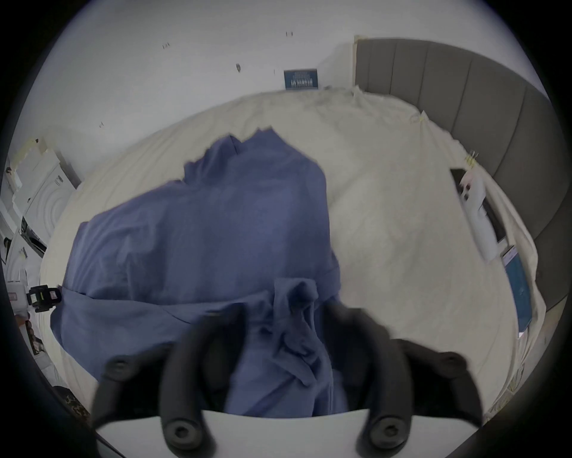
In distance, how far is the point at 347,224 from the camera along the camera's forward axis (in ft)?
0.585

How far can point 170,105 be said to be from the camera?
621 mm

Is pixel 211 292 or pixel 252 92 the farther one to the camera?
pixel 252 92

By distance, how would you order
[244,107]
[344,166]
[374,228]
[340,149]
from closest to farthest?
[374,228] < [344,166] < [340,149] < [244,107]

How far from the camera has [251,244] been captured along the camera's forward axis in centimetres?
20.8

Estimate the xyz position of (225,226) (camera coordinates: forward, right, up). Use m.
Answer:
(0.201, -0.075, 0.003)

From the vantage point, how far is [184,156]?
1.049 ft

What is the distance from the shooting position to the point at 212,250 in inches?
8.31

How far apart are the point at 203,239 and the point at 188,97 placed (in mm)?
934

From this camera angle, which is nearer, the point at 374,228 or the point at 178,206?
the point at 374,228

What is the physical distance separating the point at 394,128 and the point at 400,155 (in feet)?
0.425

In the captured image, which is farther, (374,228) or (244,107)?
(244,107)

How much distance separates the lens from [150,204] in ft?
0.745

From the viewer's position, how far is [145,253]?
7.95 inches

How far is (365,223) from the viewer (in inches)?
6.92

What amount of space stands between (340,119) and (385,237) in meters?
0.312

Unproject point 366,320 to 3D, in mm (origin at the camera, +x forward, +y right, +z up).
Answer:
(82, 47, -53)

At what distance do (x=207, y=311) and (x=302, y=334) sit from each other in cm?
10.9

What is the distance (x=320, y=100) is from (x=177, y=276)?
0.608 meters

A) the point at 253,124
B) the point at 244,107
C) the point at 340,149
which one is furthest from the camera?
the point at 244,107

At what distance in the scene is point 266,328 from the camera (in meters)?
0.151

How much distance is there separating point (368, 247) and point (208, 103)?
1.004 metres

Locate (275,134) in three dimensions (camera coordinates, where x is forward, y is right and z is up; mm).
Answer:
(278, -20, 174)
